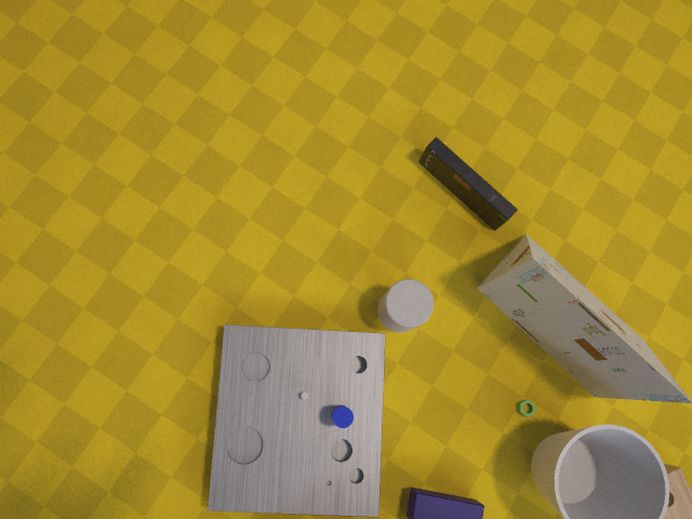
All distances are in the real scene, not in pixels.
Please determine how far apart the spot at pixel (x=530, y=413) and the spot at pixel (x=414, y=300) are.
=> 0.149 m
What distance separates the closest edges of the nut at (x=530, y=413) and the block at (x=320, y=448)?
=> 0.121 m
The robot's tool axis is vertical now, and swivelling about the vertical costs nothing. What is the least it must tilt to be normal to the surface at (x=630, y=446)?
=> 80 deg
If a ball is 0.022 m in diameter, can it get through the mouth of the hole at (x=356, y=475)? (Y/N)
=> N
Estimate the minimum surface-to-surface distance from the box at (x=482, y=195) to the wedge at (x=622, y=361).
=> 0.023 m
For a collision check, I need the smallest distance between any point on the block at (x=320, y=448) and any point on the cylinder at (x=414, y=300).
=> 0.007 m
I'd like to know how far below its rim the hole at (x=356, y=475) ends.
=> 0.010 m
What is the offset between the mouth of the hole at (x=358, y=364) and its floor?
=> 0.015 m
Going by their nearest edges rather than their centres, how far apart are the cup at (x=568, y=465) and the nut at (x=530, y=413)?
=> 0.023 m
